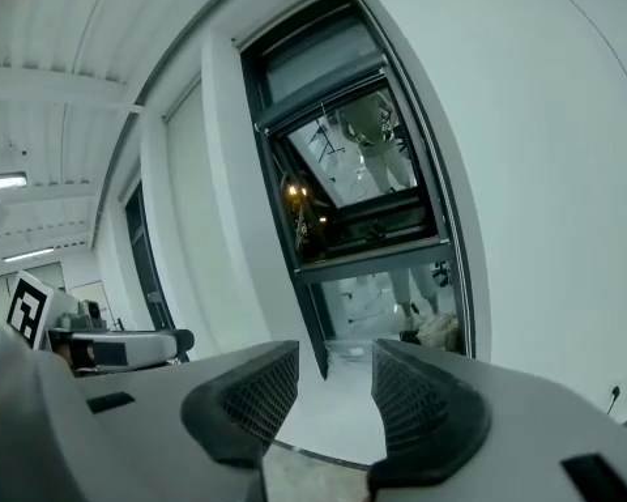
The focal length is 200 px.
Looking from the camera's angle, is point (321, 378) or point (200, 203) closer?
point (321, 378)

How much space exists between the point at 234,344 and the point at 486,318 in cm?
143.7

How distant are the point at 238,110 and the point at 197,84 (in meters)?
0.734

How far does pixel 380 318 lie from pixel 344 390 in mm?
459

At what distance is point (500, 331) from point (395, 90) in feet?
3.061

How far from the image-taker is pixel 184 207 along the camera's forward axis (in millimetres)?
1306

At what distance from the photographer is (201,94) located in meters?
1.086

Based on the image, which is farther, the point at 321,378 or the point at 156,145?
the point at 156,145

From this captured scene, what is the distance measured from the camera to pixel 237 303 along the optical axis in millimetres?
1184

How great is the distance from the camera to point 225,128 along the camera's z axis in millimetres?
785

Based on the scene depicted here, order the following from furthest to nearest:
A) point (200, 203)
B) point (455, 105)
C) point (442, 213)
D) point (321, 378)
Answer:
point (200, 203)
point (321, 378)
point (442, 213)
point (455, 105)

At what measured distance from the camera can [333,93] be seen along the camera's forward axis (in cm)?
75.7

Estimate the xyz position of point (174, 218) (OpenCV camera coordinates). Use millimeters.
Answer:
(-1089, -241, 1377)

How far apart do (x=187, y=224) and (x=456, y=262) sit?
1626 millimetres

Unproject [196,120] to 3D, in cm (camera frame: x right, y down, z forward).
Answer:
(-83.7, -89.7, 113.4)

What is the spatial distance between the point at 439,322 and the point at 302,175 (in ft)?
4.042

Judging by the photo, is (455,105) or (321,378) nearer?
(455,105)

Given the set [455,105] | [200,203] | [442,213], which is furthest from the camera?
[200,203]

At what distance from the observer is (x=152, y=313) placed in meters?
2.300

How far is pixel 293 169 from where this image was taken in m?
1.141

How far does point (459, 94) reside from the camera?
0.345 metres

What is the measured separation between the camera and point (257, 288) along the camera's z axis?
0.797 meters

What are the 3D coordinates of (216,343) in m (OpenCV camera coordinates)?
(-0.770, 0.721, 1.412)
